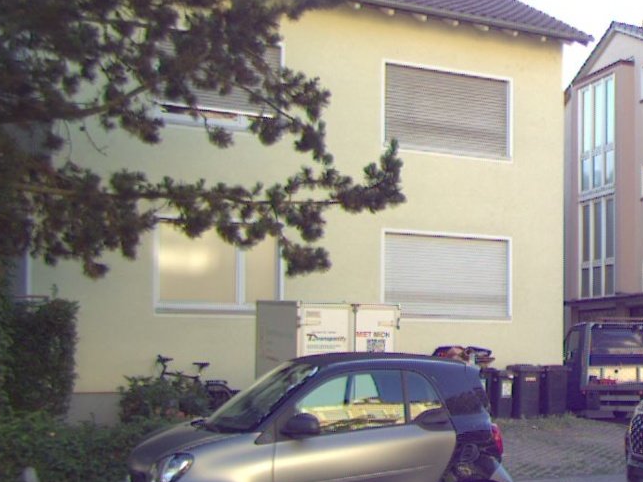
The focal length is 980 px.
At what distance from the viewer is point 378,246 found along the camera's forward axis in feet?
63.2

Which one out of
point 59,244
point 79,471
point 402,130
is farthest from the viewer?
point 402,130

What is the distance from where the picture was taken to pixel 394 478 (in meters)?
7.04

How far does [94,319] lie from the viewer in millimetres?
17794

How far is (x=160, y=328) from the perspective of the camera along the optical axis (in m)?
18.0

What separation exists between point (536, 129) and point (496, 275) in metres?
3.08

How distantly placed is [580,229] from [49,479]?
2165cm

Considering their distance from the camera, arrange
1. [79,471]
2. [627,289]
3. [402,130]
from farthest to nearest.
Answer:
[627,289], [402,130], [79,471]

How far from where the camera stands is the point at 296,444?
6.84m

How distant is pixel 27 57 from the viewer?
38.9 feet

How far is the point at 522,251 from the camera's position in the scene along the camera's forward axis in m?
20.0

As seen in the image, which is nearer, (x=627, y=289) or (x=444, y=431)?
(x=444, y=431)

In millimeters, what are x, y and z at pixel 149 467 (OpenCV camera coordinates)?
(-1098, 1449, 6944)

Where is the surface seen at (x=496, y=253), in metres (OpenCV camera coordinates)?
(3.51, 0.21, 19.94)

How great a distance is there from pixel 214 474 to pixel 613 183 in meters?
22.3

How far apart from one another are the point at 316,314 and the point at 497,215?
831 cm

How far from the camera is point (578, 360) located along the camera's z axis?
2020cm

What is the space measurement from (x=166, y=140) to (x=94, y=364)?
385cm

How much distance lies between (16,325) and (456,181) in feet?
27.2

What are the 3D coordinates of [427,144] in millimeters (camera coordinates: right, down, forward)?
(2082, -1824, 19641)

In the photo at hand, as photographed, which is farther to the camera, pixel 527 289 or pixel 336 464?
pixel 527 289

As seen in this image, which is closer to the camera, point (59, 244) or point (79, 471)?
point (79, 471)

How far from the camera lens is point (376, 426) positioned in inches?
277
